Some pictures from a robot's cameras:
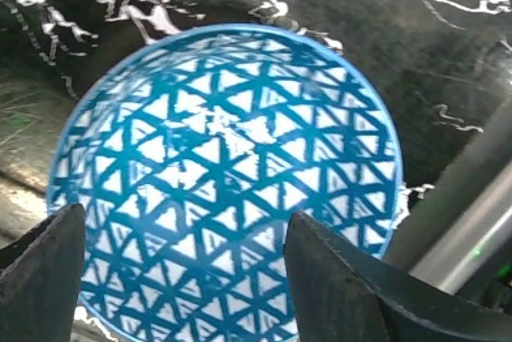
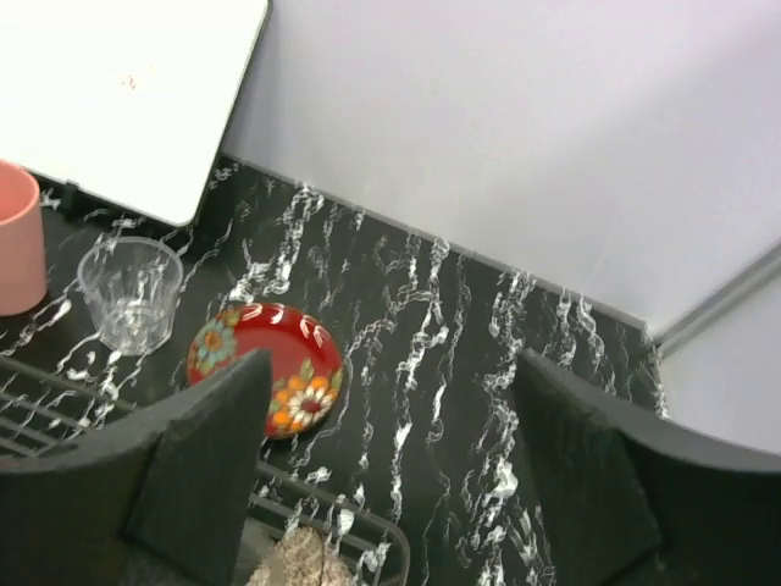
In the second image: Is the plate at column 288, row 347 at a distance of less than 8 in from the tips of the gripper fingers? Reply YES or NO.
NO
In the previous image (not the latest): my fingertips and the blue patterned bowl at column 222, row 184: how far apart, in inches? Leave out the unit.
2.5
